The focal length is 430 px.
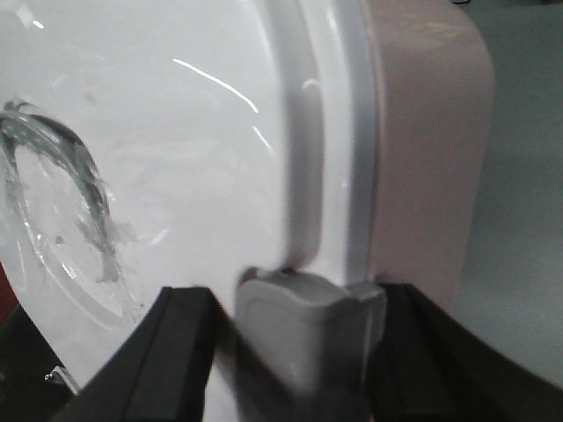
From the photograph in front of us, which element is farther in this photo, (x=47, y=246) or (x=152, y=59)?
(x=47, y=246)

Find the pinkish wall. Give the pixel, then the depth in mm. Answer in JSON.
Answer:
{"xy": [421, 159], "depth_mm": 95}

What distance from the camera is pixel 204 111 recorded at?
98mm

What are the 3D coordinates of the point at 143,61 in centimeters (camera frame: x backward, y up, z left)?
(-10.6, 3.3, 3.3)

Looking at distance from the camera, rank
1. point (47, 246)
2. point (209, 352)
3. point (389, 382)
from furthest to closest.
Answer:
1. point (47, 246)
2. point (209, 352)
3. point (389, 382)

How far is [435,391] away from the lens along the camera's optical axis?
7.6 cm

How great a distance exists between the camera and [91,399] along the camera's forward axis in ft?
0.232

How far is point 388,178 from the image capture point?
9.0cm

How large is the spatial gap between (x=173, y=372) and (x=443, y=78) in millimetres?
78

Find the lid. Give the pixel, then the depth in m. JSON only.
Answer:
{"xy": [176, 131], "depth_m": 0.106}

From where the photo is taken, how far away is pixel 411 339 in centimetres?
8.8

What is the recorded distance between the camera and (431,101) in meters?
0.091

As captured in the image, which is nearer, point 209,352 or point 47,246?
point 209,352

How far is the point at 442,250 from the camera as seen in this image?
112mm

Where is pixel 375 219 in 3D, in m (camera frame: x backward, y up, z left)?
(-0.092, -0.005, -0.020)

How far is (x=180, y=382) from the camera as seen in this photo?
0.076 metres

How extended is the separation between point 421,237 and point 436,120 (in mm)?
29

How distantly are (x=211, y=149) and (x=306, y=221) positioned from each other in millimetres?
28

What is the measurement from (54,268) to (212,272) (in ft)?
0.421
